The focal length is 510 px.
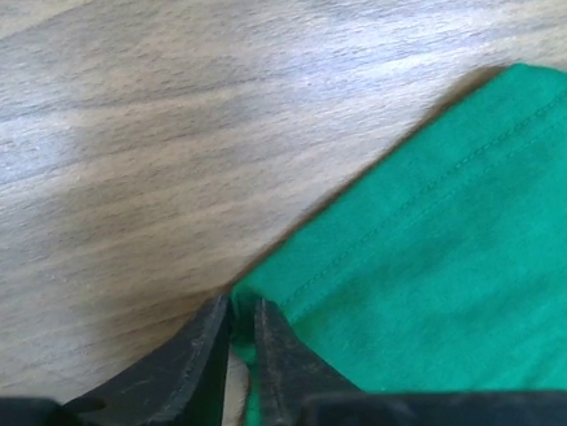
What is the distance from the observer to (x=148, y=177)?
134 mm

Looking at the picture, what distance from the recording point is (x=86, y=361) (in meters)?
0.14

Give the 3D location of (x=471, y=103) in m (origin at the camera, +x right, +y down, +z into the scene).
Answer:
(0.055, -0.032, 0.153)

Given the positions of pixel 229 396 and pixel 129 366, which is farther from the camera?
pixel 229 396

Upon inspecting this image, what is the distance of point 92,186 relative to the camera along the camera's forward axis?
13.1 centimetres

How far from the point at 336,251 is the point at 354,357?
0.112ft

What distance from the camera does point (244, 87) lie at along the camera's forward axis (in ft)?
0.45

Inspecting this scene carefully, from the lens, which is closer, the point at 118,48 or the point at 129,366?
the point at 129,366

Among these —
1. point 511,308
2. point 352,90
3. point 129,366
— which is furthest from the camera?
point 511,308

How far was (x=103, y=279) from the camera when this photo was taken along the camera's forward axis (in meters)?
0.14

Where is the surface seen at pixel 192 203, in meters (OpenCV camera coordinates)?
(-0.025, -0.003, 0.139)

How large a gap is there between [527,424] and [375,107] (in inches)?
4.88

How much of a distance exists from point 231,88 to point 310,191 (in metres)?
0.04

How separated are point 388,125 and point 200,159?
0.06 meters

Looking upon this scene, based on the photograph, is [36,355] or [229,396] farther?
[229,396]

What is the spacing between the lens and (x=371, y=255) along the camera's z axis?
0.15 meters

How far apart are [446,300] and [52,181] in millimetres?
120

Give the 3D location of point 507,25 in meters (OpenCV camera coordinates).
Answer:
(0.065, -0.054, 0.154)

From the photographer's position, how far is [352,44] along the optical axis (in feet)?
0.47

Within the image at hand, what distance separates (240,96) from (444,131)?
2.40 inches

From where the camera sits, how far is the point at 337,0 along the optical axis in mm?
139

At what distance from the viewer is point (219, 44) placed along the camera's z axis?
132 millimetres

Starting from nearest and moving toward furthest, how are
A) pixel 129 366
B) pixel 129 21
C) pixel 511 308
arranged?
1. pixel 129 366
2. pixel 129 21
3. pixel 511 308
